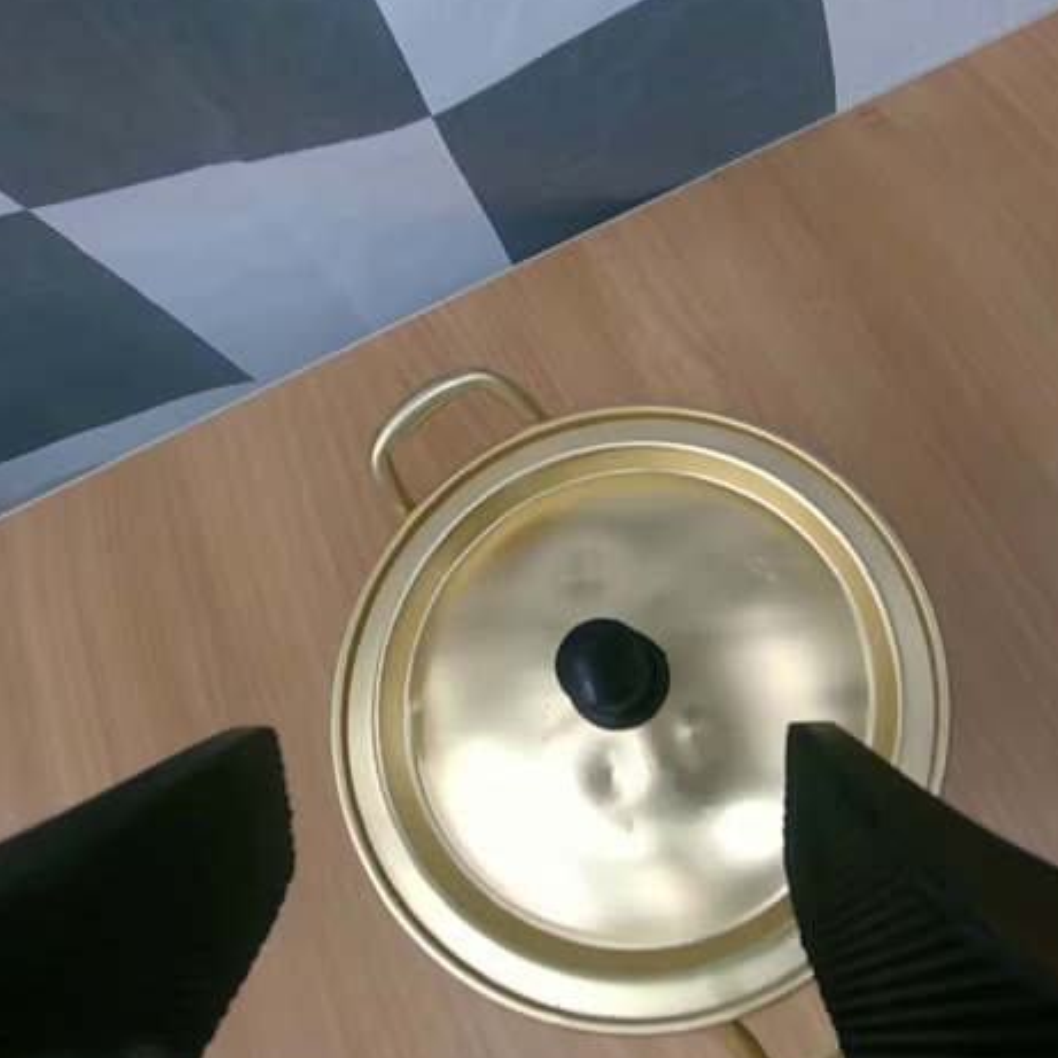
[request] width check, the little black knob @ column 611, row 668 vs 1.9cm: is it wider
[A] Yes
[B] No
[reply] A
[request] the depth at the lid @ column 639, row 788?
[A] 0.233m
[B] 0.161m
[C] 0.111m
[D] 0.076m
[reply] A
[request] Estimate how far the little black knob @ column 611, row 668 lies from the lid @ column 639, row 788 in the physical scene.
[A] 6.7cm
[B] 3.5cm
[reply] B
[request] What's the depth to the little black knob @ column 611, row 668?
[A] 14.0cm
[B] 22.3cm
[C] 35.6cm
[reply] B
